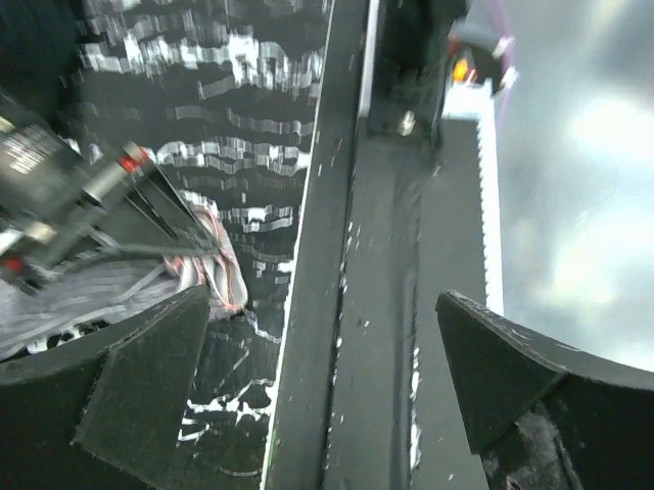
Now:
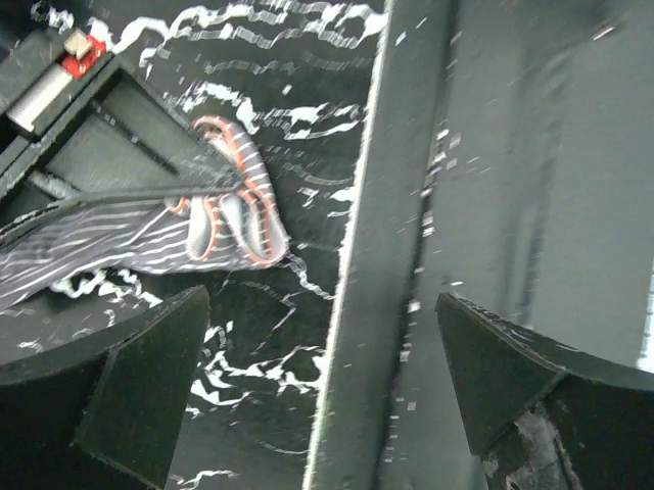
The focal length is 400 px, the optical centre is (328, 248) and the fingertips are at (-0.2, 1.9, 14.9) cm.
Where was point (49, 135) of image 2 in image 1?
[108, 203]
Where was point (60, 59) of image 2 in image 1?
[118, 159]
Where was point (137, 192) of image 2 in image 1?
[151, 247]
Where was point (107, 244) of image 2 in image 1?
[104, 300]
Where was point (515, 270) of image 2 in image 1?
[404, 311]
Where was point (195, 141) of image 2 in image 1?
[192, 218]
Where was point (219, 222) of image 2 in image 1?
[202, 274]
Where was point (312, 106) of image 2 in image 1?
[261, 207]
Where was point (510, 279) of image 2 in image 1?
[402, 317]
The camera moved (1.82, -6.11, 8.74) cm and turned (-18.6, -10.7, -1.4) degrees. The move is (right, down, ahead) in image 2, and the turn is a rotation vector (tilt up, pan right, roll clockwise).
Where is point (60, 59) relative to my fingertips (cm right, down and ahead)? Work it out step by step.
Match in image 1: (118, 159)
Lens distortion: small
Without the rotation = (118, 159) rotated by (18.6, 10.7, 1.4) degrees = (189, 16)
Disparity in x = 189 − 60 = 129 px
Pixels from centre = 189 − 328 = -139 px
Depth = (focal length × move right − pixels from centre × move ahead) / disparity = (400 × 1.82 − (-139) × 8.74) / 129 = (728 − (-1214.86)) / 129 = 1942.86 / 129 = 15.1 cm
Right of the camera ≈ -10.3 cm
Down from the camera ≈ -7.2 cm
Offset = (right, down, depth) − fingertips = (-10.3, -7.2, 15.1) − (-0.2, 1.9, 14.9) = (-10.1, -9.1, 0.2) cm
If I closed now, would that point be between the fingertips? no
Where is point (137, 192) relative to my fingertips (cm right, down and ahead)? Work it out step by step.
Match in image 1: (151, 247)
Lens distortion: small
Without the rotation = (151, 247) rotated by (18.6, 10.7, 1.4) degrees = (229, 113)
Disparity in x = 229 − 137 = 92 px
Pixels from centre = 229 − 328 = -99 px
Depth = (focal length × move right − pixels from centre × move ahead) / disparity = (400 × 1.82 − (-99) × 8.74) / 92 = (728 − (-865.26)) / 92 = 1593.26 / 92 = 17.3 cm
Right of the camera = (x − centre x) × depth / focal length = (137 − 328) × 17.3 / 400 = -8.3 cm
Down from the camera = (y − centre y) × depth / focal length = (192 − 248) × 17.3 / 400 = -2.4 cm
Offset = (right, down, depth) − fingertips = (-8.3, -2.4, 17.3) − (-0.2, 1.9, 14.9) = (-8.1, -4.3, 2.4) cm
If I closed now, would that point be between the fingertips? no
